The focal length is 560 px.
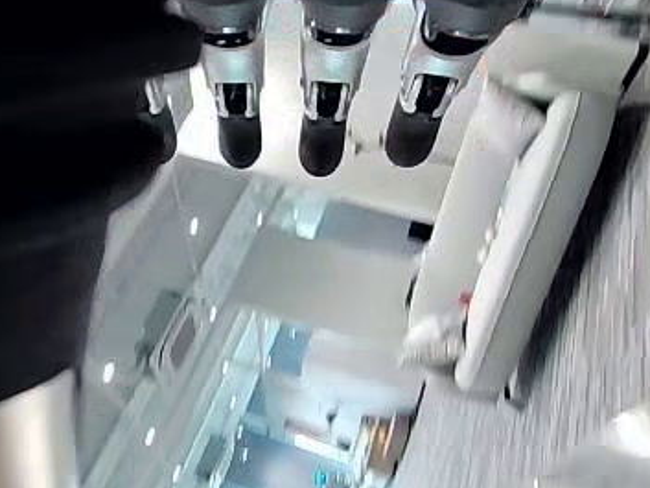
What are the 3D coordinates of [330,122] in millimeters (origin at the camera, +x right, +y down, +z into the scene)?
(1, -39, 181)

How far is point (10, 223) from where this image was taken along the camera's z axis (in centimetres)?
5.3

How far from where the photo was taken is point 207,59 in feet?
0.49

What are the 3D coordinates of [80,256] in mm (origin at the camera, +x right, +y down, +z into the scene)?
(-30, 2, 64)

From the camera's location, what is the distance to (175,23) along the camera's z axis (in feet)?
0.20

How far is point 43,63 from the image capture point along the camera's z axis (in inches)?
1.93

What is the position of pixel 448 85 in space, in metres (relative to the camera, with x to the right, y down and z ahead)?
(0.033, -0.043, 0.162)

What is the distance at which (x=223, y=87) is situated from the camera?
16.0cm

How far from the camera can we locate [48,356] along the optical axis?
2.64 inches

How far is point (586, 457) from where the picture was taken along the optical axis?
0.986 feet

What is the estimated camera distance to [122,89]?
5.7 centimetres

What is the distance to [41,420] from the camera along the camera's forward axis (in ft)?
0.24
